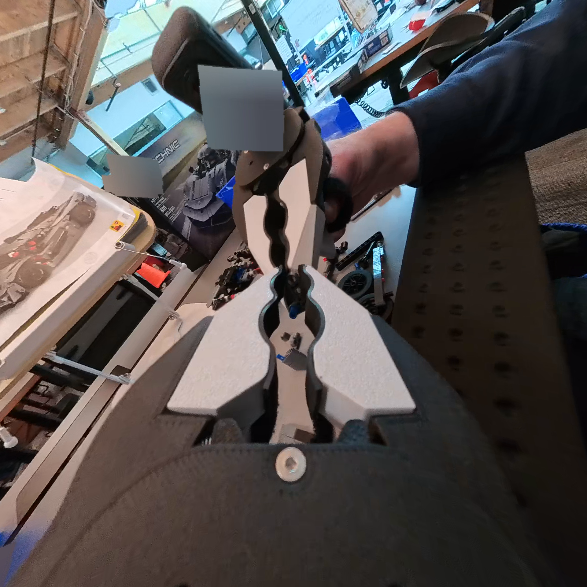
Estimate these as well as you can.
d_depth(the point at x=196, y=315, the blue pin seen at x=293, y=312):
0.328 meters
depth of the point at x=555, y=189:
1.020 meters
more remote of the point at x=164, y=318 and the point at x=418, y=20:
the point at x=418, y=20
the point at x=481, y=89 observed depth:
0.226 meters
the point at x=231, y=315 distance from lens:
0.094 meters
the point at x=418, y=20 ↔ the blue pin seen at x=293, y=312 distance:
1.723 meters
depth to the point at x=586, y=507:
0.103 meters
